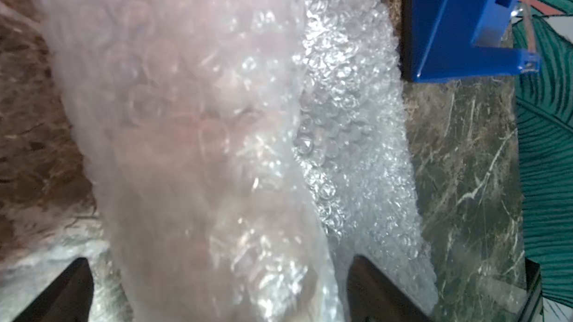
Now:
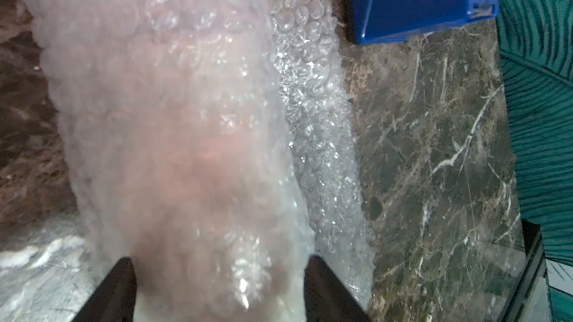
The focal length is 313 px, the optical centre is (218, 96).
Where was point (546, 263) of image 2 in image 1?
[543, 301]
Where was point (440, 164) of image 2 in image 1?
[463, 196]
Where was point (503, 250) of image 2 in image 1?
[506, 285]
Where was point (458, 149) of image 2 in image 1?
[478, 184]
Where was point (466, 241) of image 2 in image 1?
[480, 270]
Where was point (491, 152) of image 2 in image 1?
[504, 189]
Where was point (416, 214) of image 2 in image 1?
[443, 240]
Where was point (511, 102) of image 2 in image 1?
[522, 145]
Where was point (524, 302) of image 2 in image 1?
out of view
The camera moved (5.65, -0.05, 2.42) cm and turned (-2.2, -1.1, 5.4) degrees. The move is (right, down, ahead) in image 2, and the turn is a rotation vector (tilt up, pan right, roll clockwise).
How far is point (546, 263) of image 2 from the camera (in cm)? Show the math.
Match in image 1: (543, 301)
Lens distortion: small, but non-square pixels can throw off triangulation
Depth ≈ 44.9 cm
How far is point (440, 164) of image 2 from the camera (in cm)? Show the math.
Match in image 1: (463, 196)
Lens distortion: small, but non-square pixels can throw off triangulation
Depth ≈ 29.3 cm
